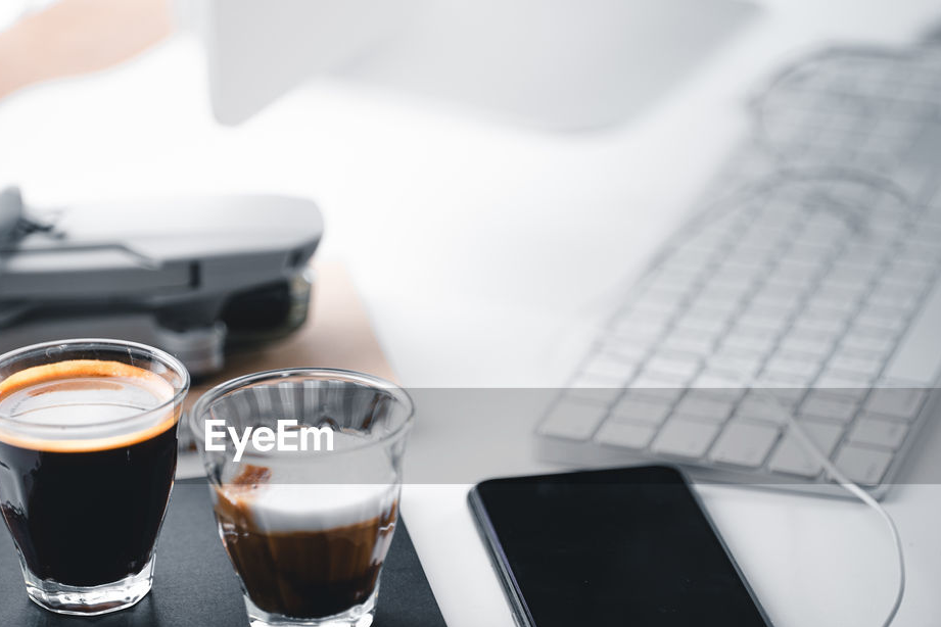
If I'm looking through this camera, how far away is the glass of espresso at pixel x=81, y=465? 55 centimetres
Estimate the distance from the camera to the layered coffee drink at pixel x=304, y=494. 54 centimetres
